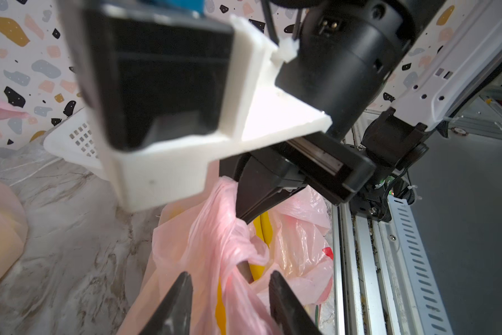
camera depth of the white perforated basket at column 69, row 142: 13.0 in
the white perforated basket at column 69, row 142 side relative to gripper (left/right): Left
